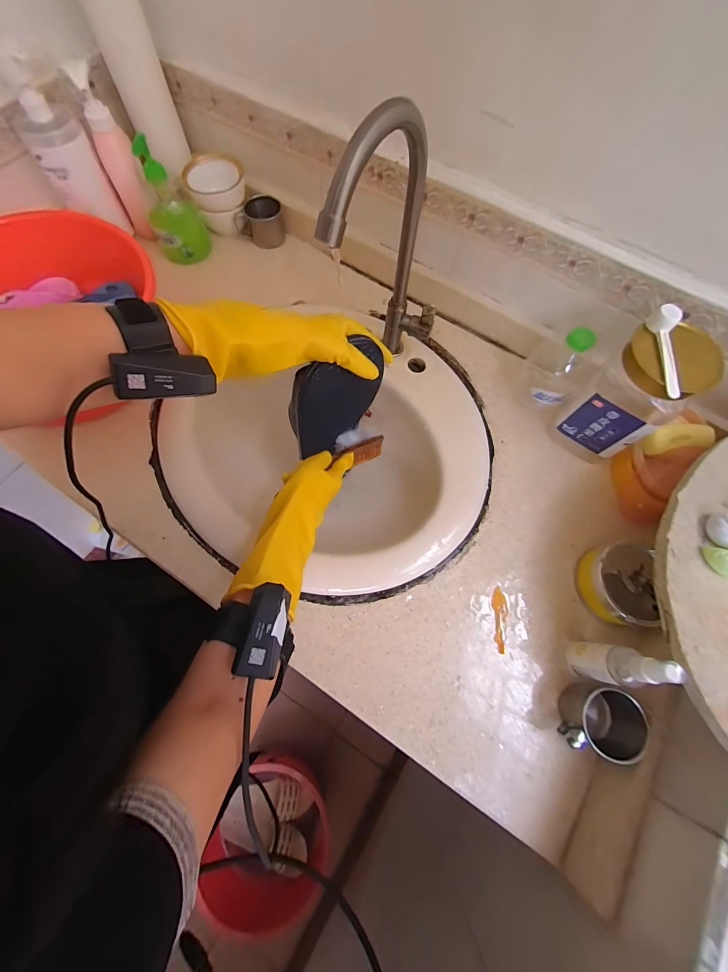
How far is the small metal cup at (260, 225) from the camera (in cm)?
63.4
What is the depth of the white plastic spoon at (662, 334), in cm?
37.8
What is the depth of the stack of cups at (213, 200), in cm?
62.3
